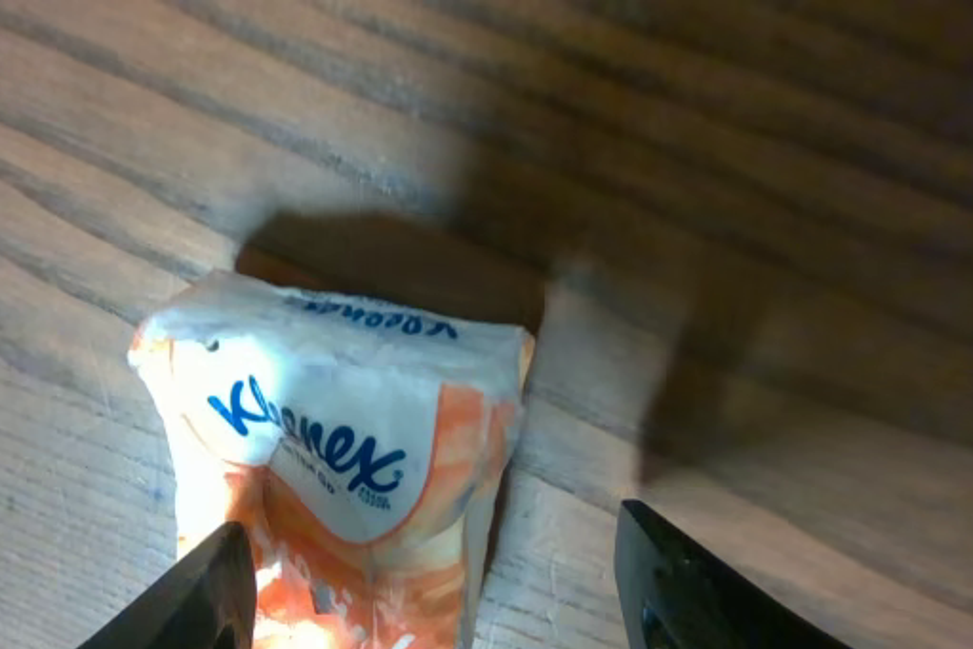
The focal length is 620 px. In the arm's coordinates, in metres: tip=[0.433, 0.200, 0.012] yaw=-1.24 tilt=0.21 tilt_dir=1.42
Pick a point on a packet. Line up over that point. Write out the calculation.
Packet: at (336, 398)
Spot straight below the gripper: (415, 566)
Error right in the picture ≈ -0.010 m
Error up in the picture ≈ 0.030 m
Picture right, in the arm's axes = (cos(yaw), sin(yaw)) = (cos(-1.24), sin(-1.24)) = (0.325, -0.946)
Picture up, in the arm's axes = (-sin(yaw), cos(yaw)) = (0.946, 0.325)
Move = error right * picture right + error up * picture up = -0.010 * (0.325, -0.946) + 0.030 * (0.946, 0.325) = (0.025, 0.019) m
New position = tip + move = (0.433, 0.200) + (0.025, 0.019) = (0.458, 0.219) m
Distance to move = sqrt(0.025^2 + 0.019^2) = 0.031 m
Lined up already (within 0.02 m)? 0.031 >= 0.02, so no
